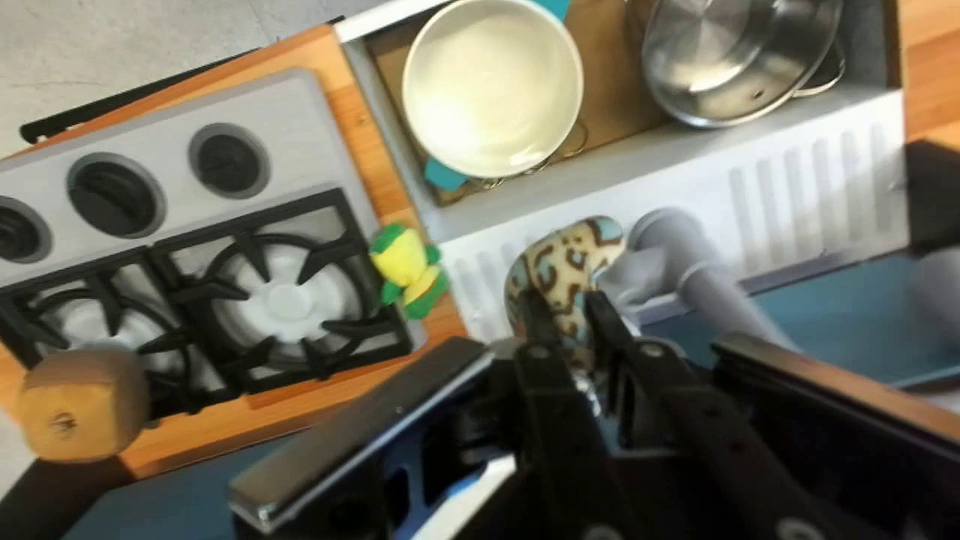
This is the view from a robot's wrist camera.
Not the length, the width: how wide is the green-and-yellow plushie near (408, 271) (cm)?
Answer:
Edge to edge, the green-and-yellow plushie near (408, 271) spans 4.4cm.
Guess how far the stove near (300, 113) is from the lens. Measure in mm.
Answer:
The range from the camera to the stove near (300, 113) is 329mm.
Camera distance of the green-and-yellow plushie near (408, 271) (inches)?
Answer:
Relative to the camera, the green-and-yellow plushie near (408, 271) sits at a depth of 14.6in.
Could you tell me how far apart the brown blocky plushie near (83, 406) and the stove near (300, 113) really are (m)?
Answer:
The actual distance between the brown blocky plushie near (83, 406) and the stove near (300, 113) is close to 0.231m.
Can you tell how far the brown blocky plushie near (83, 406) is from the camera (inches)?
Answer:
In camera coordinates, the brown blocky plushie near (83, 406) has a depth of 13.7in.
